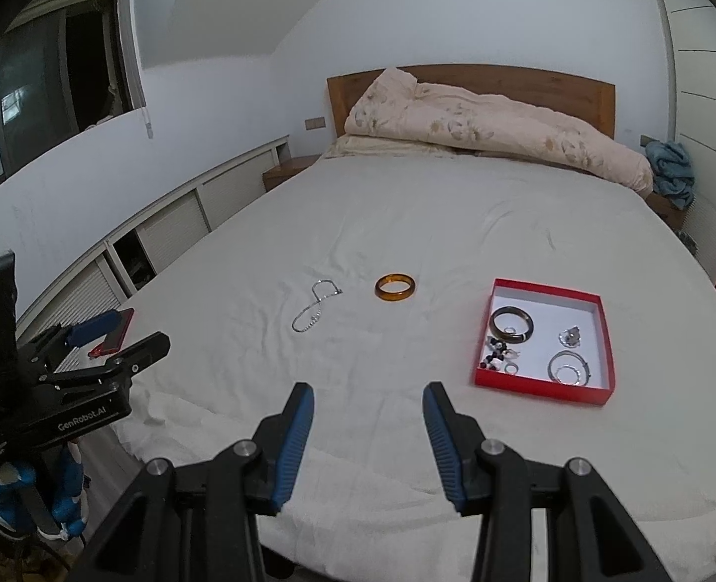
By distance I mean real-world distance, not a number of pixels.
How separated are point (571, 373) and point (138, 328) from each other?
900 mm

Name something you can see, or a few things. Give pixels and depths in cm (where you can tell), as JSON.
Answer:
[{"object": "silver chain", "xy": [314, 305]}, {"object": "red box", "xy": [546, 339], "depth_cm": 40.7}, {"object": "amber bangle", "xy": [394, 287]}, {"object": "dark bangle", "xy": [511, 324]}]

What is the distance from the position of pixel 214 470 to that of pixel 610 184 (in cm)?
156.1

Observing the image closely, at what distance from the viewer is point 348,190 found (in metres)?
1.10

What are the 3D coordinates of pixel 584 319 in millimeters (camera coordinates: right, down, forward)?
(386, 42, 416)

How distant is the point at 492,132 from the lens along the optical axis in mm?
1185

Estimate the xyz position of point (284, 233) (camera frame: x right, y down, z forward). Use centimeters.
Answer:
(-21.6, -17.0, 87.3)

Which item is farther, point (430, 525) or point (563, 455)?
point (563, 455)

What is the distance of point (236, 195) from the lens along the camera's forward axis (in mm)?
1807

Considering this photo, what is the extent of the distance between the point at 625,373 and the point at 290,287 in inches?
25.47

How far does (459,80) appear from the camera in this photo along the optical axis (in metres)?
1.41

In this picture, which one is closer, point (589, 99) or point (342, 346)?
point (342, 346)

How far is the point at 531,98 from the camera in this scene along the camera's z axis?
128.7cm

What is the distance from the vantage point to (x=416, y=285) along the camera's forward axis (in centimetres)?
56.9

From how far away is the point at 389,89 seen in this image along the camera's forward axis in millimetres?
1475

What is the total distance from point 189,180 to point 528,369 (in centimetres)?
174.0

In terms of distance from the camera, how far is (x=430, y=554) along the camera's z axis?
0.21 metres

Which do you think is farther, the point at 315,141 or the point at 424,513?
the point at 315,141
